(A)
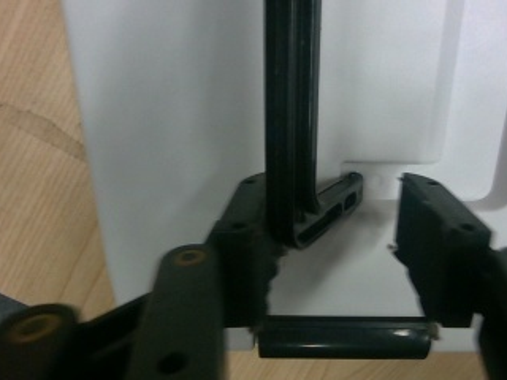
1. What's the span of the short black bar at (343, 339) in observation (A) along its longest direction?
approximately 64 millimeters
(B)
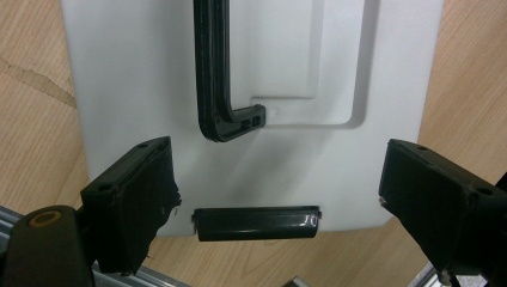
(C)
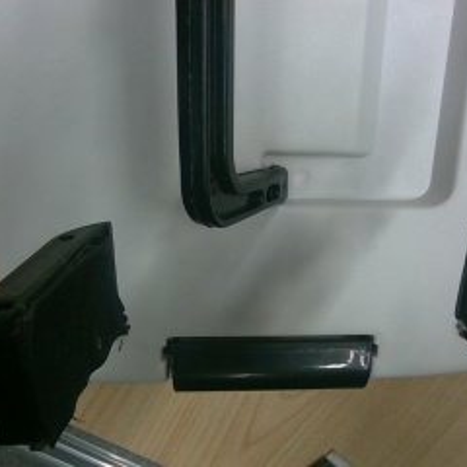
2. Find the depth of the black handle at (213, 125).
approximately 84 millimeters
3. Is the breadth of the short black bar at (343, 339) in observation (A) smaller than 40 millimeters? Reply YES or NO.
YES
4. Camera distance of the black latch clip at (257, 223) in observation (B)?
approximately 143 millimeters
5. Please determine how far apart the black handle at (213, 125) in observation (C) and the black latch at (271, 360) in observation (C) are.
approximately 86 millimeters
